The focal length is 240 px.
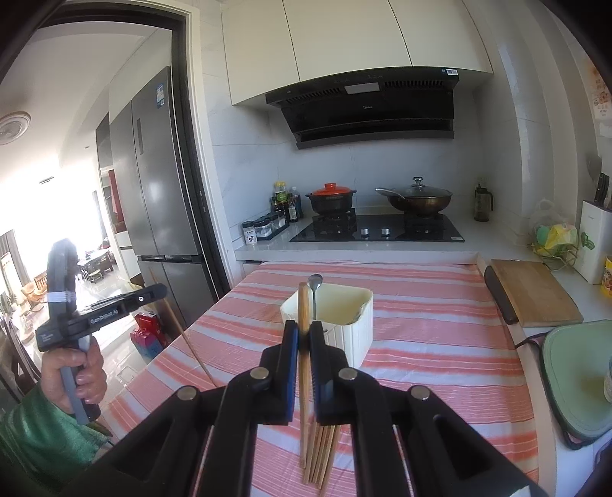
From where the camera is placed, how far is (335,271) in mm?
825

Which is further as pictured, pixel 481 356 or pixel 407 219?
pixel 407 219

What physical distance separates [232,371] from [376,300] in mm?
417

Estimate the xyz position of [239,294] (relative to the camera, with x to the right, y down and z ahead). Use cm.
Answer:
(-21.2, 10.3, 77.5)

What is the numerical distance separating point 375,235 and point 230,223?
64.9 centimetres

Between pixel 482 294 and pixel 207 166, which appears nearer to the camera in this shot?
pixel 482 294

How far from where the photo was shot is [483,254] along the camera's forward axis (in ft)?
2.077

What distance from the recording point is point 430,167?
107.7 centimetres

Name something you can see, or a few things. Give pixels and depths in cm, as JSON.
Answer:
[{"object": "cream utensil box", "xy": [356, 332], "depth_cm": 38.2}]

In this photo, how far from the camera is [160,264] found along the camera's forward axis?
1.315m

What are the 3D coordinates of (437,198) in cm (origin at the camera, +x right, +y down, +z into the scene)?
(54.9, -26.9, 81.8)

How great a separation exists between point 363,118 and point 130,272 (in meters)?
2.776

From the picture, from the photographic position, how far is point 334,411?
2.47 inches

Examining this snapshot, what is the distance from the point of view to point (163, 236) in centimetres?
117.5

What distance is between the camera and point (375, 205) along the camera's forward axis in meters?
1.297

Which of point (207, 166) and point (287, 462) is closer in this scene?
point (287, 462)

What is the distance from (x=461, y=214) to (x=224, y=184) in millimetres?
1256

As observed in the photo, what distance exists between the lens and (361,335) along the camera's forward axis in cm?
40.0
